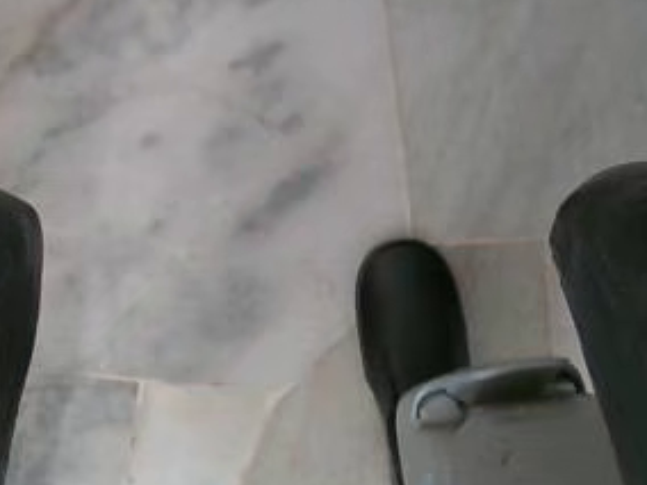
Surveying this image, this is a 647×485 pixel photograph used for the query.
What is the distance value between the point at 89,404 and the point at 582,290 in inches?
23.50

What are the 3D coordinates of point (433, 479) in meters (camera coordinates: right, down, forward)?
(0.038, 0.084, 0.344)

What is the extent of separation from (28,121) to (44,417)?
211mm

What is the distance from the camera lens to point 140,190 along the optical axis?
25.29 inches

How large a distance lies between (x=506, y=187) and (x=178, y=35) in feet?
0.811

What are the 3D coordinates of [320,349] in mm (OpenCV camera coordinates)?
(-3, 72, 645)

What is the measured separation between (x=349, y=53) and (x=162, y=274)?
20.0 cm

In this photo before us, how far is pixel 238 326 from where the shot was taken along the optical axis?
25.43 inches

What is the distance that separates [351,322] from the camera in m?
0.643

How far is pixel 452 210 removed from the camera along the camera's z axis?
25.05 inches

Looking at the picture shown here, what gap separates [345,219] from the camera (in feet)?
2.096

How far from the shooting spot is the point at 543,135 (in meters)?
0.632

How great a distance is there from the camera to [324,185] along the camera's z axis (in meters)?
0.638

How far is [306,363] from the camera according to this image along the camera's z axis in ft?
2.120

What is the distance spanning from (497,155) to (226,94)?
7.41 inches

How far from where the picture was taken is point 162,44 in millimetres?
636

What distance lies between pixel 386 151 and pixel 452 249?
3.12 inches

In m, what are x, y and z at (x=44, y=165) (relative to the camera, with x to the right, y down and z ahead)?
(-0.198, -0.055, 0.643)
